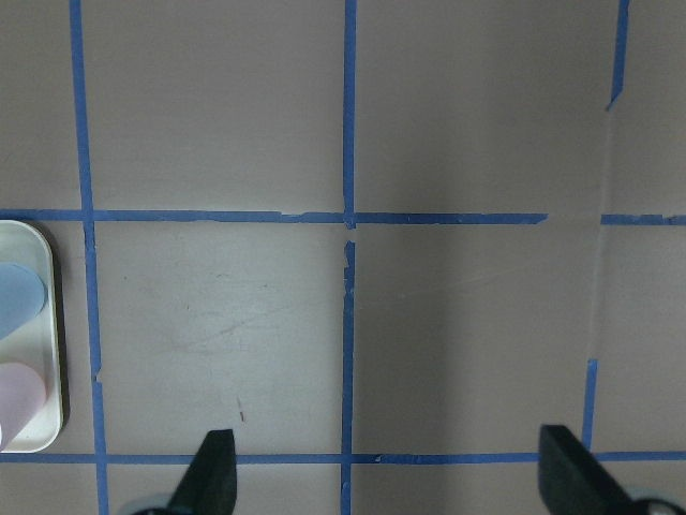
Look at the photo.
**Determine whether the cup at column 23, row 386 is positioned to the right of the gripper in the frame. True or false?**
False

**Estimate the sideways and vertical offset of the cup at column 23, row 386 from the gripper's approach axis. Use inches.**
Move 11.9 in left and 3.4 in down.

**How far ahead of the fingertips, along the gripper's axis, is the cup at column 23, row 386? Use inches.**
Estimated 10.9 in.

